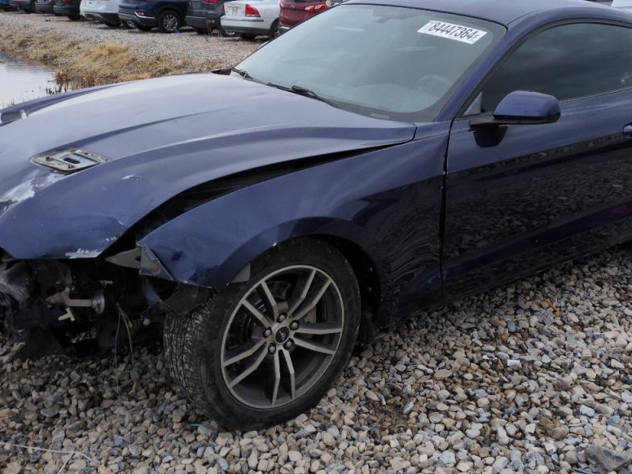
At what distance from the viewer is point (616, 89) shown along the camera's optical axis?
3.85 m

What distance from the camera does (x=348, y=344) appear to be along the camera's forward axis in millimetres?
3087

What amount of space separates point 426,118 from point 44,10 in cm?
3055

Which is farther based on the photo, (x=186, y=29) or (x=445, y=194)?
(x=186, y=29)

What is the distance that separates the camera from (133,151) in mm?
2853

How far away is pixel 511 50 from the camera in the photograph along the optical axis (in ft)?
11.1

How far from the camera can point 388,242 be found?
3032mm

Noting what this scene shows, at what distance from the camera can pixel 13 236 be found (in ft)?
8.33

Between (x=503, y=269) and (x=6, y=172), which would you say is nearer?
(x=6, y=172)

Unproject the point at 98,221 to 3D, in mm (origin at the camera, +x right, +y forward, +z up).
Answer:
(-737, 2543, 53)

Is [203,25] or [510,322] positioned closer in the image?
[510,322]

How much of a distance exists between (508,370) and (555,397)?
272 millimetres

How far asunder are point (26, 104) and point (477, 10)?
2.29 metres

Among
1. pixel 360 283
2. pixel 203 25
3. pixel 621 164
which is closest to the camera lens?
pixel 360 283

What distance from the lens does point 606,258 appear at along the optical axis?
15.3 ft

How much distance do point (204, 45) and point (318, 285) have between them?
15.8 m

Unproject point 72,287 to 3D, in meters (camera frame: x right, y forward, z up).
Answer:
(-0.87, 2.69, -0.18)

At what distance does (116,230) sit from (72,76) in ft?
43.1

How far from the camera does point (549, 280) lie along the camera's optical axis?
4351 millimetres

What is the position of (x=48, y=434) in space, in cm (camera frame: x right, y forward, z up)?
(-107, 304, -79)

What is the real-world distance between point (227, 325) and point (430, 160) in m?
1.09

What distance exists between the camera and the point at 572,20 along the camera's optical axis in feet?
12.1

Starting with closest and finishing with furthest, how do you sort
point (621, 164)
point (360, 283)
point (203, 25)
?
point (360, 283)
point (621, 164)
point (203, 25)
